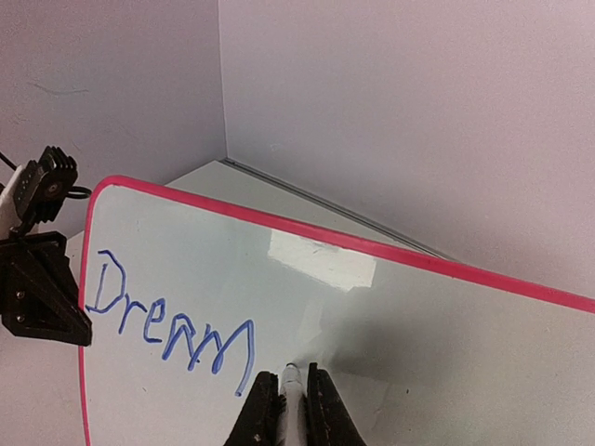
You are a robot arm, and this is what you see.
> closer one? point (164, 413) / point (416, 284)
point (416, 284)
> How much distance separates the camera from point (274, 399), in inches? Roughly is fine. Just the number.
3
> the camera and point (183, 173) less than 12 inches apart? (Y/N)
N.
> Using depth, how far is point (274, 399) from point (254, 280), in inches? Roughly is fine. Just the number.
3
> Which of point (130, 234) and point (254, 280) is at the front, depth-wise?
point (254, 280)
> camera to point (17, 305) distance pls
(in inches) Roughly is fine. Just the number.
7
